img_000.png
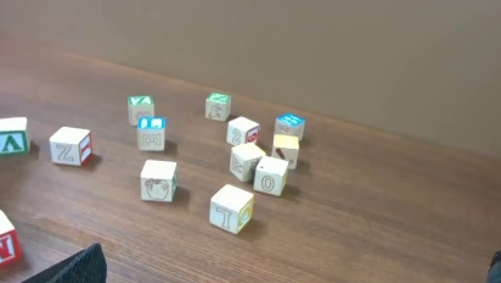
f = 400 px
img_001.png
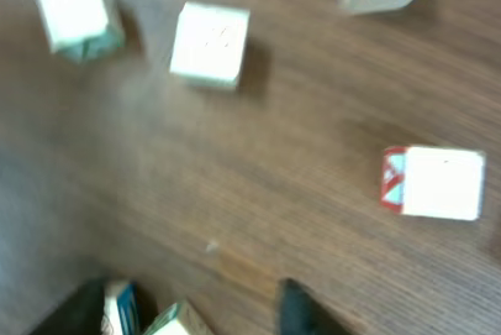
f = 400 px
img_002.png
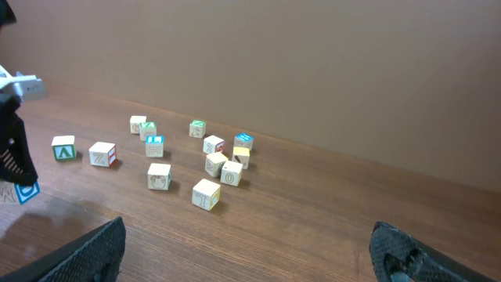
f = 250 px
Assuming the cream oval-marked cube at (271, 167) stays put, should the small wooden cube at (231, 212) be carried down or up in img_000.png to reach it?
up
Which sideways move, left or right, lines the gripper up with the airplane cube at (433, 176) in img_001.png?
right
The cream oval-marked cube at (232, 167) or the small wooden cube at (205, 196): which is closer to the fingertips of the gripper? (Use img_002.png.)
small wooden cube
